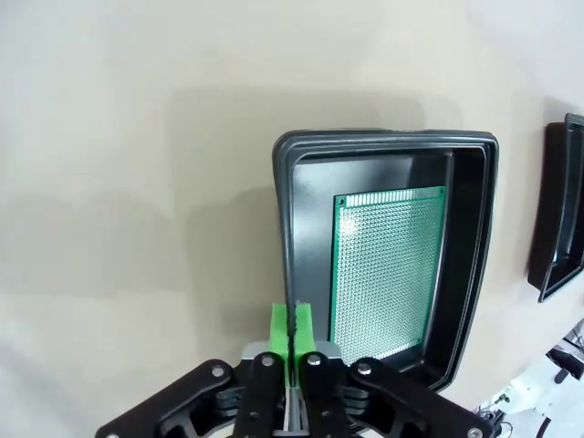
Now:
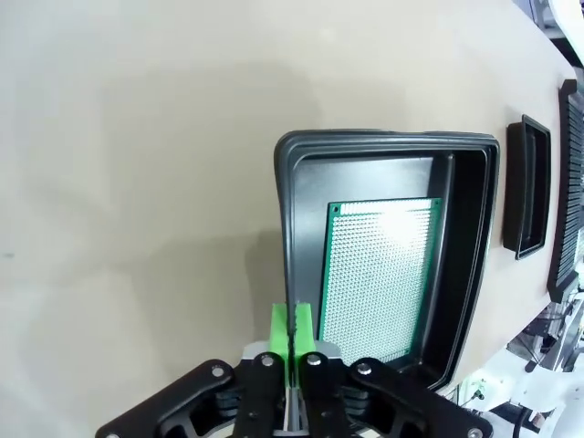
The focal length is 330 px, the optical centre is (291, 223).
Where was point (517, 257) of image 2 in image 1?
[542, 300]
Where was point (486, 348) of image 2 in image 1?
[500, 379]
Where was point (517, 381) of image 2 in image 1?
[545, 391]
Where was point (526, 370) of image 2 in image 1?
[556, 380]
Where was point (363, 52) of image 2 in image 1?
[279, 69]
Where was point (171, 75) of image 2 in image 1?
[15, 185]
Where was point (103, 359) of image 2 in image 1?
[49, 422]
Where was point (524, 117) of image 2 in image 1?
[568, 116]
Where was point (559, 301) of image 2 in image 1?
out of view
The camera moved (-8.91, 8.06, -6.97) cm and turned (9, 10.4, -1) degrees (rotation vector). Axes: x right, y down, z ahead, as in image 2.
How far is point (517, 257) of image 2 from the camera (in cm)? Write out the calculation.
In image 1: (542, 300)
Lens distortion: too large to triangulate
Estimated depth ≈ 35.4 cm
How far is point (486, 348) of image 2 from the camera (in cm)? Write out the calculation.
In image 1: (500, 379)
Lens distortion: too large to triangulate
Estimated depth ≈ 43.2 cm
